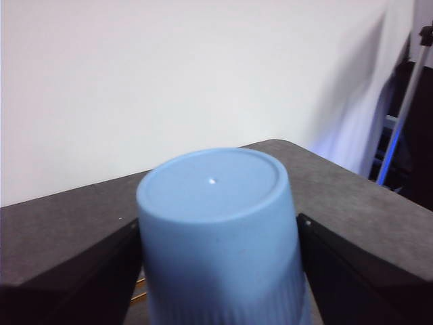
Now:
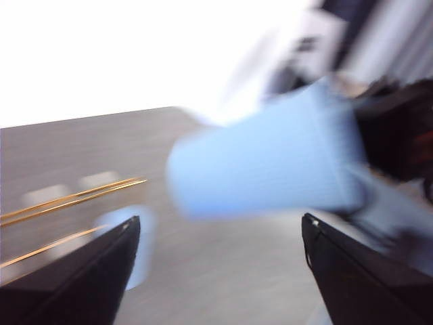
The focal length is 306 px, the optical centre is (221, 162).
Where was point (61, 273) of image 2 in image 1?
on the gripper
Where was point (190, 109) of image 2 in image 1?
[288, 143]
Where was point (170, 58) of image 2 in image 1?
[257, 83]
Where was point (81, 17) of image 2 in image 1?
[146, 49]
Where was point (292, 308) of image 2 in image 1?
out of view
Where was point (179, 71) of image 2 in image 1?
[269, 98]
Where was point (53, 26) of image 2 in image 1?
[116, 64]
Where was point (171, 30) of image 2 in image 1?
[254, 49]
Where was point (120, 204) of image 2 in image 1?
hidden
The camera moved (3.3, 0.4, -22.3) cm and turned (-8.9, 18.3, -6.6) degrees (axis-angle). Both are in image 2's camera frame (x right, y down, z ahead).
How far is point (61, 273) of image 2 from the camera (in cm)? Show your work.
Match in image 1: it moves with the camera, so can't triangulate
Depth ≈ 8.4 cm
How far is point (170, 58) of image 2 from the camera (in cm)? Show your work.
Match in image 1: (257, 83)
Lens distortion: small
Without the rotation = (257, 83) rotated by (8.9, -18.3, 6.6) degrees = (170, 28)
Disparity in y = 28 - 58 = -30 px
Pixels from centre = 28 - 162 = -134 px
Depth = (focal length · move down - pixels from centre · move ahead) / disparity = (306 · 0.4 - (-134) · (-22.3)) / (-30) = (122.4 - 2988.2) / (-30) = -2865.8 / (-30) = 95.5 cm
